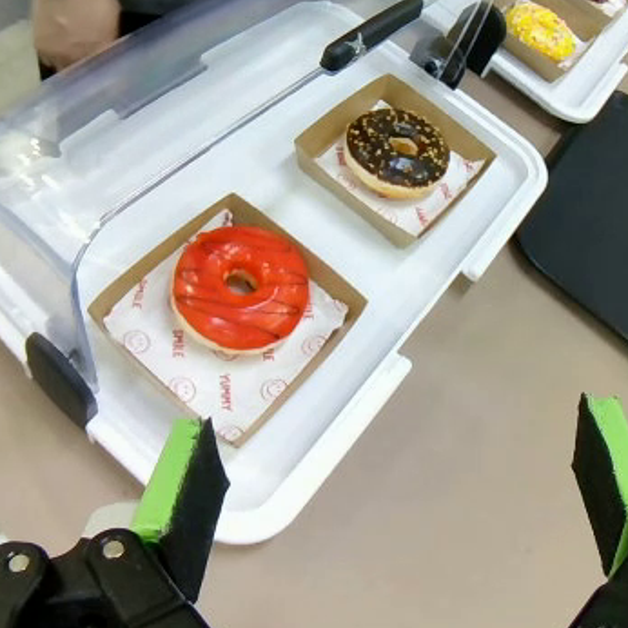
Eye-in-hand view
Left/right direction to push the red donut at (242,278) to the yellow donut at (532,24): right.
Compared with the red donut at (242,278), the yellow donut at (532,24) is, in distance from the camera, farther.
In image terms, the vertical direction the white display tray at (282,465) must move to reach the red donut at (242,278) is up.
camera-frame move from the white display tray at (282,465) to the yellow donut at (532,24): 254 mm to the right, 392 mm up and 337 mm forward
